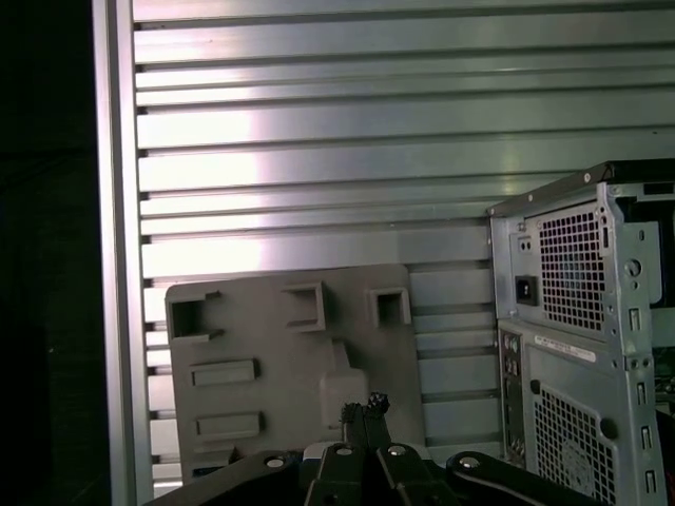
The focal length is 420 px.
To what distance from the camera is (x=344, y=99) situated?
1.264ft

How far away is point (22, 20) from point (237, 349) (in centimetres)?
138.1

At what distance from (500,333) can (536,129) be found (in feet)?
0.64

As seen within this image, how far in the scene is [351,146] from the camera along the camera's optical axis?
0.38 m

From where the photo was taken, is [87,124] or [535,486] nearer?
[535,486]

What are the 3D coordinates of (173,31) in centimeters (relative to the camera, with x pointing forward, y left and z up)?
(38.4, 15.2, 21.1)

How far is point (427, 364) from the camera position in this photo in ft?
1.25

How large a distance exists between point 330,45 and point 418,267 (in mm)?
221

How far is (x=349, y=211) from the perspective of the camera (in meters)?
0.38

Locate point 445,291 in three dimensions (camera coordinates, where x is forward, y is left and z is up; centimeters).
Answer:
(38.2, -9.9, -3.1)

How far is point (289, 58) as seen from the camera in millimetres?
385

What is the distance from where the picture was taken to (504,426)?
0.37m

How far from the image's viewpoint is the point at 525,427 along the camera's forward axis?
324 mm

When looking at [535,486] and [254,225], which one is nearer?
[535,486]

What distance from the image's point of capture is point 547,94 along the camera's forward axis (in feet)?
1.28

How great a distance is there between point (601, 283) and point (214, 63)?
1.185ft

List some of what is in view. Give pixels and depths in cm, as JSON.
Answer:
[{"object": "case", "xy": [579, 316], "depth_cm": 27.3}, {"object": "tray", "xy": [274, 349], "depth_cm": 37.0}, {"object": "bench", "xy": [316, 125], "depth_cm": 38.4}]

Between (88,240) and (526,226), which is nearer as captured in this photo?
(526,226)
